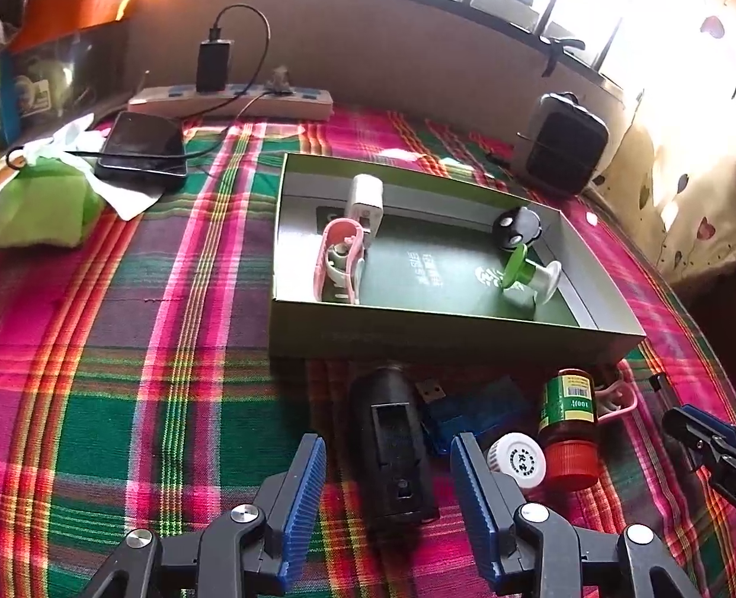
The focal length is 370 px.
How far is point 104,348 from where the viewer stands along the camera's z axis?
0.462 feet

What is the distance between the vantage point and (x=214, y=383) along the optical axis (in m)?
0.145

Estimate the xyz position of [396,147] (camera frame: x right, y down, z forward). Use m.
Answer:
(0.031, -0.177, 0.398)

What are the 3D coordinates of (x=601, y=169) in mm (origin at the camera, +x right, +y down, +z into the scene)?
(453, -276, 588)

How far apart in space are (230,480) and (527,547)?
10.5cm

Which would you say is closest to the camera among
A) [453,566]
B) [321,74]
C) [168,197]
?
[453,566]

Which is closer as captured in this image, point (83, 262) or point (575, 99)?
point (83, 262)

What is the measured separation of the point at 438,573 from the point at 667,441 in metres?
0.205

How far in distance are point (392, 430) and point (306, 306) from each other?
57 mm

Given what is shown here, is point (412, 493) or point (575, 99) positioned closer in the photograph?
point (412, 493)

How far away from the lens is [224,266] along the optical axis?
196 millimetres

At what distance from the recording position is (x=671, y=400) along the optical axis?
20.7 cm

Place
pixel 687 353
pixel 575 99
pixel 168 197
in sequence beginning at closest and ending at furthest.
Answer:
1. pixel 168 197
2. pixel 687 353
3. pixel 575 99

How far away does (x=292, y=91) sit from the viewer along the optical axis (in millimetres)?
398

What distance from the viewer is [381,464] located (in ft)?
0.386

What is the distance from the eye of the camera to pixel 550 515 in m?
0.066

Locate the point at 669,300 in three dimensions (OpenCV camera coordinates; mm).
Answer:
(384, -13, 352)

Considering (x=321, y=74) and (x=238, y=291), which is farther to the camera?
(x=321, y=74)

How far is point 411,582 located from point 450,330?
0.108 meters

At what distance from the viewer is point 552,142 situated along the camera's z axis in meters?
0.393

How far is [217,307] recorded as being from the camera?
17.3 cm

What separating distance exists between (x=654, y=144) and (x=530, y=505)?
0.773 m
